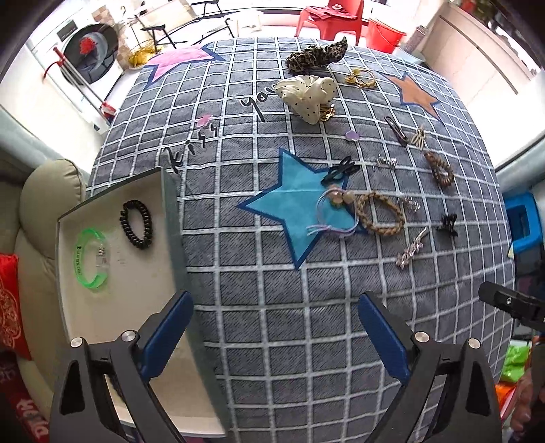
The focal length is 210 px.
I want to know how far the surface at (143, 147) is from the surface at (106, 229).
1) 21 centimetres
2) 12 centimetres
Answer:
2
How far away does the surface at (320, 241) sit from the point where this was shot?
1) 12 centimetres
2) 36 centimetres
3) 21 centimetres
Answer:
3
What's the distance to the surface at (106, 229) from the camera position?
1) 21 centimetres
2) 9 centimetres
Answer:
1
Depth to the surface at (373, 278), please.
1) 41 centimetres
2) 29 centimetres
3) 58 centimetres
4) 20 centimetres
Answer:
4
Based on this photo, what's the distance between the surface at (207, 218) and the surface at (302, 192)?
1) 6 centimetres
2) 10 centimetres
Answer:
2
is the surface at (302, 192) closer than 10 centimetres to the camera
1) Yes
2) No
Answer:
2
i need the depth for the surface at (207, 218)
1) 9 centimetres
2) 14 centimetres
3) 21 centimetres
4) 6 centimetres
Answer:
3
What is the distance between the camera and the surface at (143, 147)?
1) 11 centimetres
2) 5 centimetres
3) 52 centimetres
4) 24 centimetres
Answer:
4
